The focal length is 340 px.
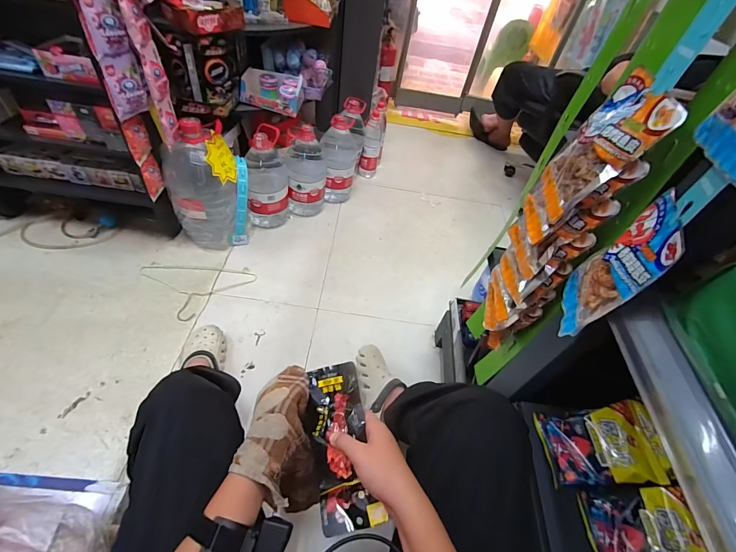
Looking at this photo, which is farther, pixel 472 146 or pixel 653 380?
pixel 472 146

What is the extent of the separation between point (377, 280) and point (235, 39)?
94.5cm

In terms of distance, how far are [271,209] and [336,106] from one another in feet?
2.020

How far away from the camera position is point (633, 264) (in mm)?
351

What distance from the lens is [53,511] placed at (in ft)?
1.934

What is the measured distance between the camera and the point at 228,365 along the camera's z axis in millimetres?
1019

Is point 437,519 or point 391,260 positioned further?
point 391,260

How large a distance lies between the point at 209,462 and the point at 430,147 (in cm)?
205.1

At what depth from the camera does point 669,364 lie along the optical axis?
317mm

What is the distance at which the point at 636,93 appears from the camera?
1.270 feet

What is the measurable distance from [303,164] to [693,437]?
1.384 metres

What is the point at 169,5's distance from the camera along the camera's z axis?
959 mm

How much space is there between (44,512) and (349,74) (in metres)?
1.635

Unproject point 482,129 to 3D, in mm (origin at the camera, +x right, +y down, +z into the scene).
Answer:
(751, -959, 2241)

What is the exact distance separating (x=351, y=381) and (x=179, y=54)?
1127 millimetres

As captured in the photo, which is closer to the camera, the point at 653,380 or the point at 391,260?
the point at 653,380

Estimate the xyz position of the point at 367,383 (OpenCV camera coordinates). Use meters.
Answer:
(-0.002, 0.299, 0.957)

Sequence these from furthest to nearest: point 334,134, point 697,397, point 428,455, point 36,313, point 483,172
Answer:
point 483,172 → point 334,134 → point 36,313 → point 428,455 → point 697,397

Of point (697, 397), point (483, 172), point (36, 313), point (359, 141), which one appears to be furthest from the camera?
point (483, 172)

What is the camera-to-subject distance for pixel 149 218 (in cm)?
131.3

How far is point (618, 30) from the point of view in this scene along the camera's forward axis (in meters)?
0.480

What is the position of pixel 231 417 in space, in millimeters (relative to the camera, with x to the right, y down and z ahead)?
(-214, 221, 536)

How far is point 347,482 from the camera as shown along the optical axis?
0.433 meters
